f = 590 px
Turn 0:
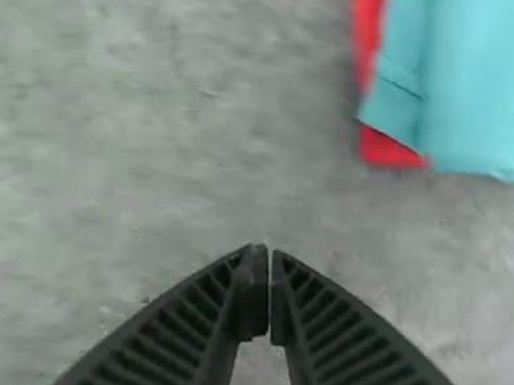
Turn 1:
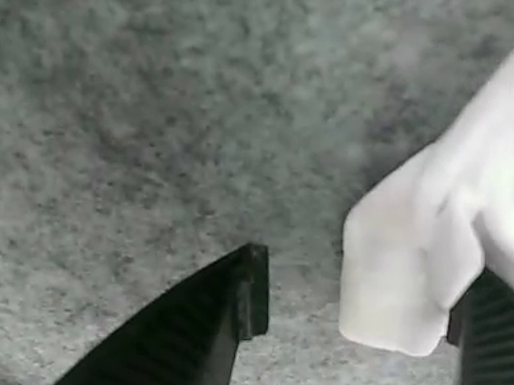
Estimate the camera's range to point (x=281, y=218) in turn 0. 9.4 in
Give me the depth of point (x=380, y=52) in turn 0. 8.6 in
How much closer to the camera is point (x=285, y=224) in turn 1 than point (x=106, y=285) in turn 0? 4.4 in
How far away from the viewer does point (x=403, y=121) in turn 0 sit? 8.5 in
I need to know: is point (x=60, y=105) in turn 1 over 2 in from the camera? yep
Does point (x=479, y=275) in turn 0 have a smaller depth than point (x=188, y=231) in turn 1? nope
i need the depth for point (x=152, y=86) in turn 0 9.1 in
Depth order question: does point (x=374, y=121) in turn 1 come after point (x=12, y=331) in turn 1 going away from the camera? nope
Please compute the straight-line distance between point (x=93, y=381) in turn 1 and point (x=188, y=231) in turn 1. 1.5 in
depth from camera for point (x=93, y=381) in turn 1 3.7 in
